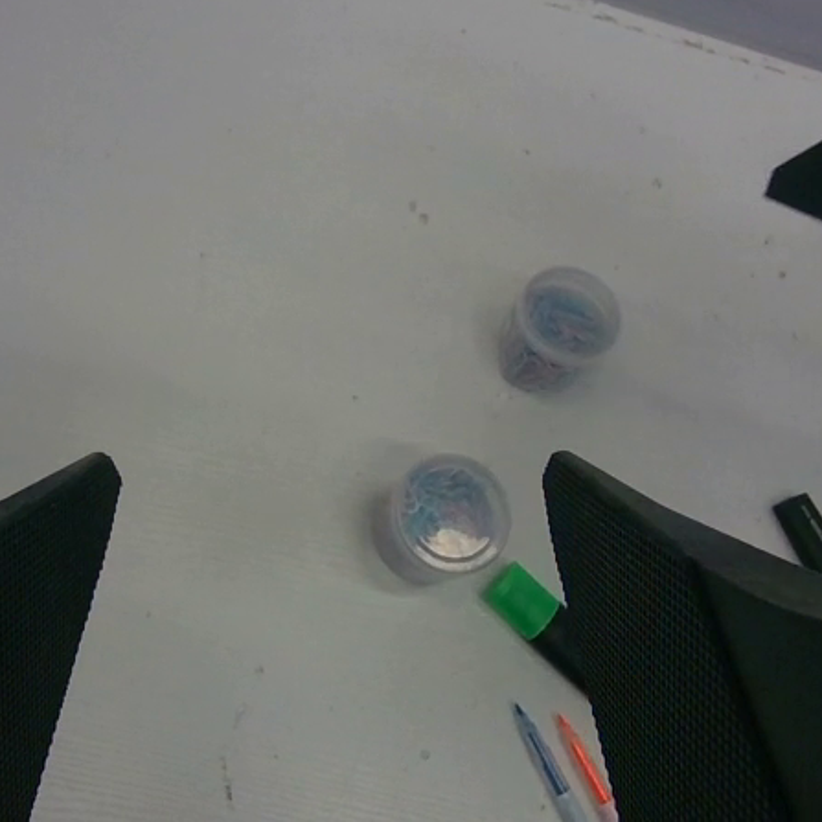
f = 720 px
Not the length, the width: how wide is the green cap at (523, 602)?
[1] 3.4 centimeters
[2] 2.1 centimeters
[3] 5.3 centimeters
[1] 3.4 centimeters
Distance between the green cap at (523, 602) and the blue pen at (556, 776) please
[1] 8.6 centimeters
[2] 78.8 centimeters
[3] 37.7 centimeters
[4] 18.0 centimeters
[1] 8.6 centimeters
